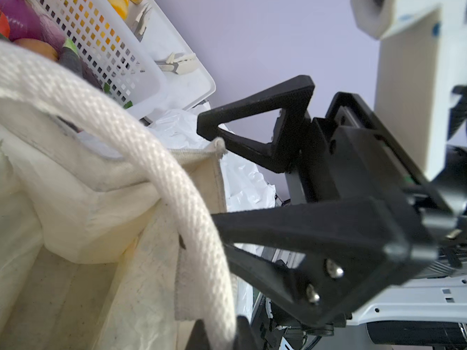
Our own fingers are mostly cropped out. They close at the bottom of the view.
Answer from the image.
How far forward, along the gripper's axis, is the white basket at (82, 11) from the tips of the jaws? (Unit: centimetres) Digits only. 35.9
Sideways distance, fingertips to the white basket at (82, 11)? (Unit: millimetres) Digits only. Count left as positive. 188
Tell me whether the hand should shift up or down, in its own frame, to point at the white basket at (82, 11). up
